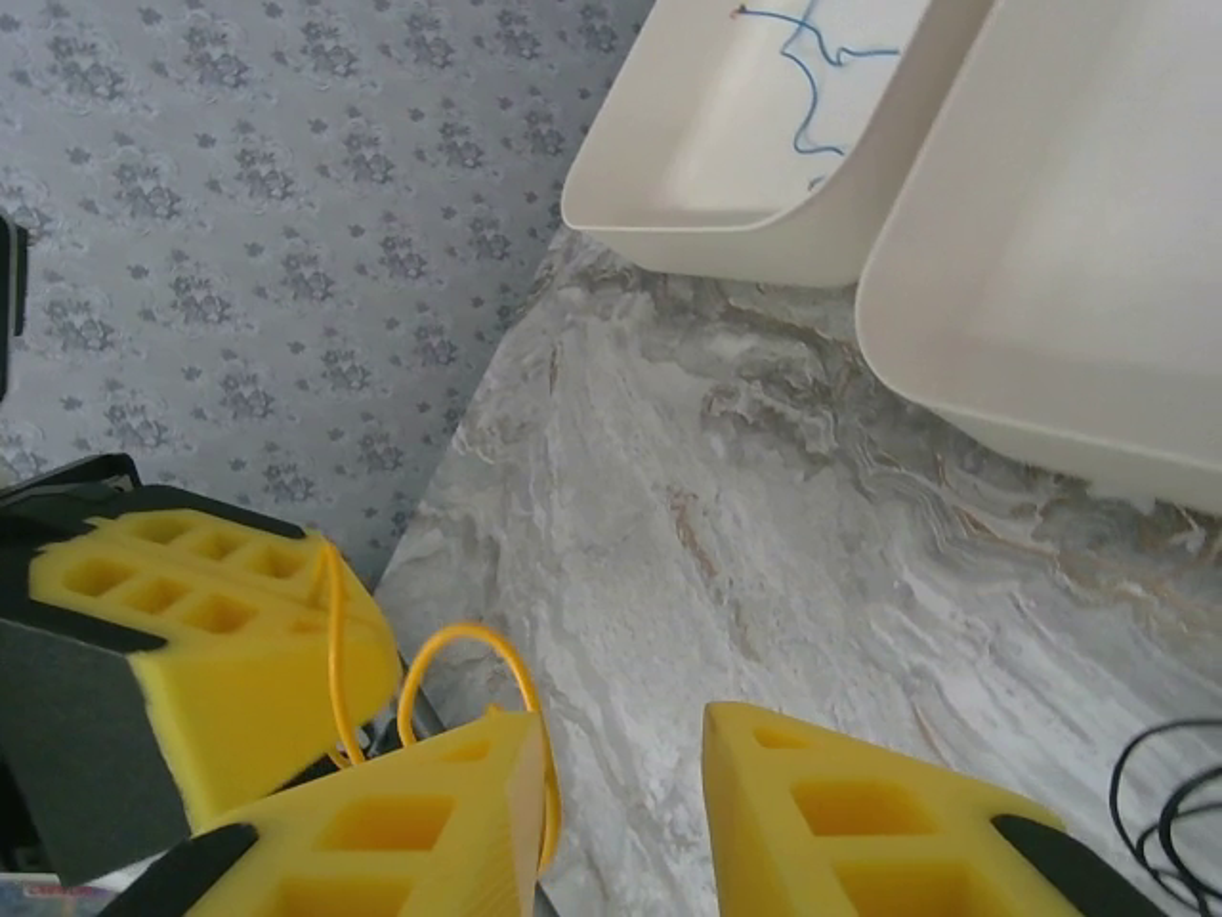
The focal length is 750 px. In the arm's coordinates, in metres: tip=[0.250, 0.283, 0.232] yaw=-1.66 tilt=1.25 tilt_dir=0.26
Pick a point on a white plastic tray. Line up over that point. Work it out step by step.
White plastic tray: pixel (1041, 291)
Going straight down, the gripper lands at: (1163, 893)
Offset right in the picture ~ 0.049 m, ignoring height (the point only appears left of the landing spot because of the viewpoint)
Offset up in the picture ~ 0.205 m
Picture right, in the arm's axes = (cos(yaw), sin(yaw)) = (cos(-1.66), sin(-1.66)) = (-0.089, -0.996)
Picture up, in the arm's axes = (-sin(yaw), cos(yaw)) = (0.996, -0.089)
Move = offset right * picture right + offset up * picture up = 0.049 * (-0.089, -0.996) + 0.205 * (0.996, -0.089) = (0.200, -0.067) m
New position = tip + move = (0.250, 0.283) + (0.200, -0.067) = (0.450, 0.216) m
Distance to move = sqrt(0.200**2 + (-0.067)**2) = 0.211 m
Lined up before the move (within 0.02 m)? 0.211 >= 0.02, so no
